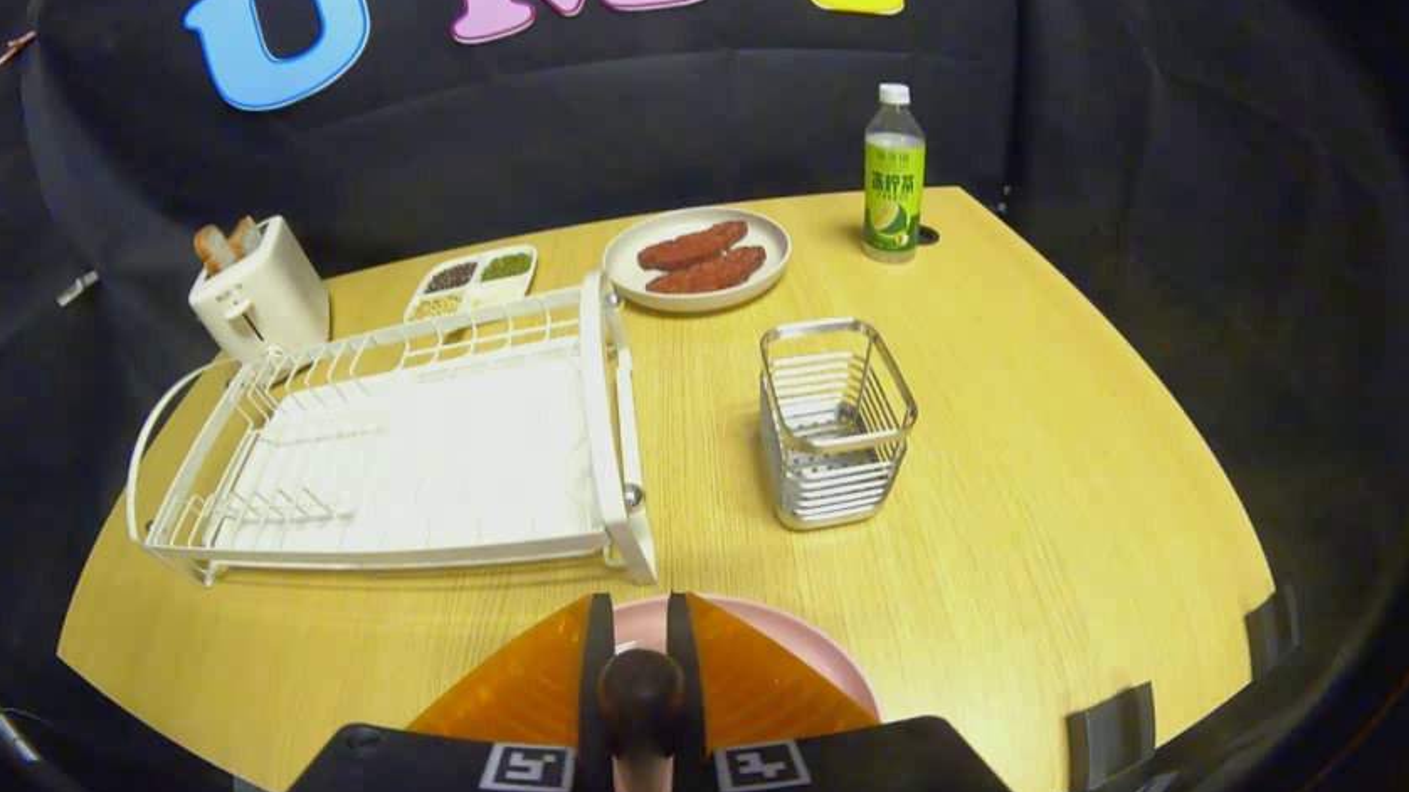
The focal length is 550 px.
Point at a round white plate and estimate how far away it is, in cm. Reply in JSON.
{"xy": [673, 224], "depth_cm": 60.4}
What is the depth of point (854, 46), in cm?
59.9
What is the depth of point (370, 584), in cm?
33.6
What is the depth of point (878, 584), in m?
0.279
